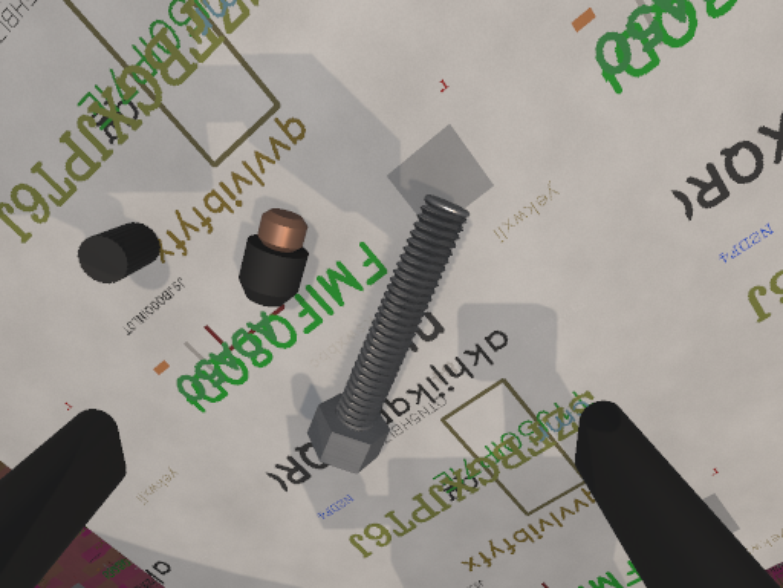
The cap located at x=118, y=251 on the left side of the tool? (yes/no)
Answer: yes
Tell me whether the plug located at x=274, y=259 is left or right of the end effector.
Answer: left
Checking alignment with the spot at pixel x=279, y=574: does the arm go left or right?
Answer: Left!
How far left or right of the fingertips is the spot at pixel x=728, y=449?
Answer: Maybe 18.2 cm to the right.
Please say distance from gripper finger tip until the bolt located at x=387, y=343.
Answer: Estimated at 9.3 cm.
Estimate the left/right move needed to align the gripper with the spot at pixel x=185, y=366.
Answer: 9.1 cm to the left.
